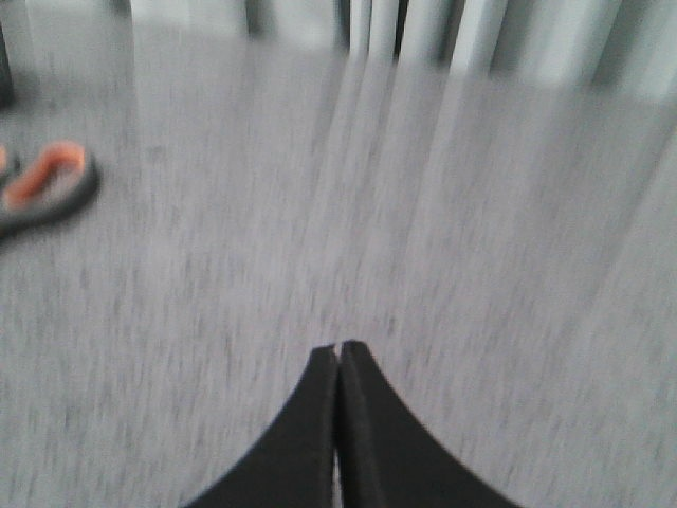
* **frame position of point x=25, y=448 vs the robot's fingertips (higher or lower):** lower
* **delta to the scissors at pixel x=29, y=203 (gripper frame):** 149 mm to the left / 0 mm up / 146 mm forward
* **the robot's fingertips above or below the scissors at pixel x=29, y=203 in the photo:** below
